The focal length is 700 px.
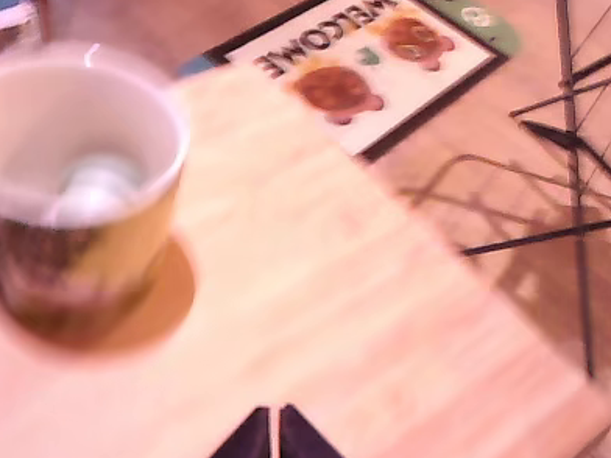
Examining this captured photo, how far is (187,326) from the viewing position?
0.270 metres

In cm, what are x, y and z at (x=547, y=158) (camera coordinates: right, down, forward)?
(50.9, -14.8, 155.6)

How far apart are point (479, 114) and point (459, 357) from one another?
4.478 ft

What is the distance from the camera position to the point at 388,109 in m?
1.526

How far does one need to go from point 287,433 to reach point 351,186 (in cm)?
23.3

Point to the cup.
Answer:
[61, 190]

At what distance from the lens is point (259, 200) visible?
0.319 meters

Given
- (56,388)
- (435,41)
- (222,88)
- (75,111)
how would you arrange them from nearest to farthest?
(56,388) → (75,111) → (222,88) → (435,41)

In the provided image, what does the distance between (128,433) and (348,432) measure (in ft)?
0.264

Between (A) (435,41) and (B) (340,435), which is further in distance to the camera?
(A) (435,41)

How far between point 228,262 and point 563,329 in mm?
1120

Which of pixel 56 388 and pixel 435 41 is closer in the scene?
pixel 56 388

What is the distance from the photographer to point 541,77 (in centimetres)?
172.1

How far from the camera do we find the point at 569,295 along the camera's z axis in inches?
52.75

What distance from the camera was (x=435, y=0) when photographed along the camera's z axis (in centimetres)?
181.7

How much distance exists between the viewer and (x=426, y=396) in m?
0.277

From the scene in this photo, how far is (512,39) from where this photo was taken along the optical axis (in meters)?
1.787

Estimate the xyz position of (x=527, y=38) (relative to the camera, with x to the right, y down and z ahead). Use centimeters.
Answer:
(53.5, -46.1, 180.4)
